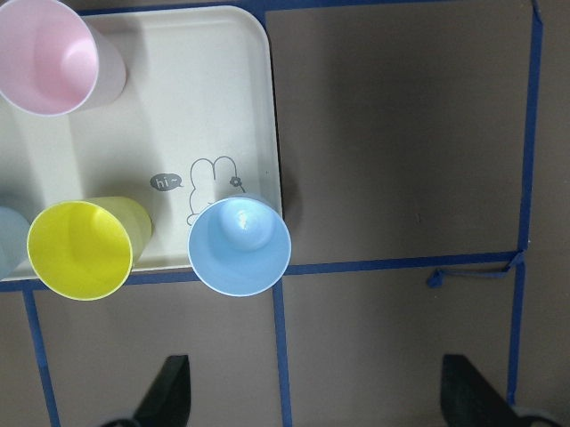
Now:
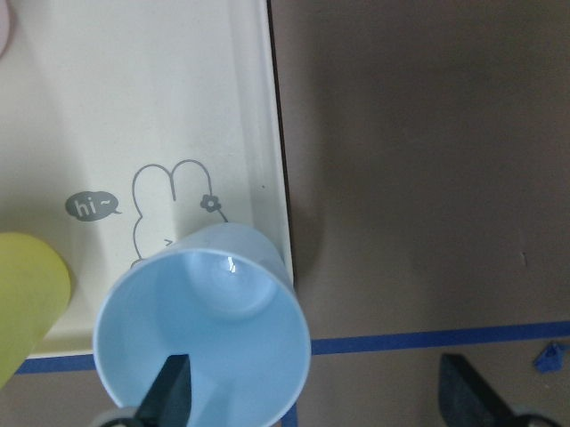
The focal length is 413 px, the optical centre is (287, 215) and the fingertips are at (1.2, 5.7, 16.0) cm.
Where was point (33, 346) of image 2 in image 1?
[134, 263]
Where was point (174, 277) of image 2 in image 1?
[215, 223]
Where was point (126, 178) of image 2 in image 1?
[186, 166]
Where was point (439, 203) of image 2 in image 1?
[370, 183]
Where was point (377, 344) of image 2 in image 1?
[332, 268]
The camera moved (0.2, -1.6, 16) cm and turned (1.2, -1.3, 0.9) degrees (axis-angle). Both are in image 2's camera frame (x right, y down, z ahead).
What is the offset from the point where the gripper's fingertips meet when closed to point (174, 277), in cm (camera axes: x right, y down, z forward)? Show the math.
Match in image 1: (215, 223)
Lens distortion: small
Without the rotation = (215, 223) rotated by (-1.2, 1.3, -0.9) degrees = (225, 233)
Disparity in x = 225 - 174 = 51 px
Pixels from centre = 225 - 287 = -62 px
Depth = (focal length · move right - pixels from centre · move ahead) / disparity = (413 · 0.2 - (-62) · 16) / 51 = (82.6 - (-992)) / 51 = 1074.6 / 51 = 21.1 cm
Right of the camera = (x - centre x) · depth / focal length = (174 - 287) · 21.1 / 413 = -5.8 cm
Down from the camera = (y - centre y) · depth / focal length = (277 - 215) · 21.1 / 413 = 3.2 cm
From the fingertips = (right, down, depth) - fingertips = (-5.8, 3.2, 21.1) - (1.2, 5.7, 16.0) = (-7.0, -2.5, 5.1) cm
Between the fingers? no
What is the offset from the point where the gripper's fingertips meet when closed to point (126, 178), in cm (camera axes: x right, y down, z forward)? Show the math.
Match in image 1: (186, 166)
Lens distortion: small
Without the rotation = (186, 166) rotated by (-1.2, 1.3, -0.9) degrees = (195, 176)
Disparity in x = 195 - 126 = 69 px
Pixels from centre = 195 - 287 = -92 px
Depth = (focal length · move right - pixels from centre · move ahead) / disparity = (413 · 0.2 - (-92) · 16) / 69 = (82.6 - (-1472)) / 69 = 1554.6 / 69 = 22.5 cm
Right of the camera = (x - centre x) · depth / focal length = (126 - 287) · 22.5 / 413 = -8.8 cm
Down from the camera = (y - centre y) · depth / focal length = (178 - 215) · 22.5 / 413 = -2.0 cm
From the fingertips = (right, down, depth) - fingertips = (-8.8, -2.0, 22.5) - (1.2, 5.7, 16.0) = (-10.0, -7.7, 6.5) cm
Between the fingers? no
